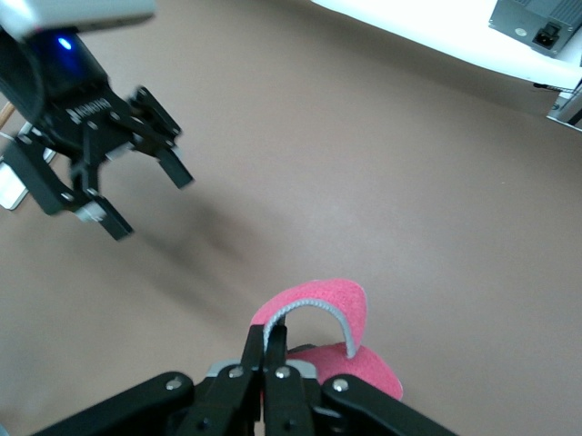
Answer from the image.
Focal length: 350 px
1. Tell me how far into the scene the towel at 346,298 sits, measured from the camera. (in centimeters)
around 25.1 centimeters
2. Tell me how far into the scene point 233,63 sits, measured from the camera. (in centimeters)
around 67.7 centimeters
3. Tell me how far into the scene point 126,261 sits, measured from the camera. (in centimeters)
around 59.2 centimeters
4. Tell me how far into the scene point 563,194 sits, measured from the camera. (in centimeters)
around 49.8 centimeters
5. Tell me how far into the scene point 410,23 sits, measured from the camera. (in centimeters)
around 63.1 centimeters
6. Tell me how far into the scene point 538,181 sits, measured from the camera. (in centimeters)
around 51.0 centimeters
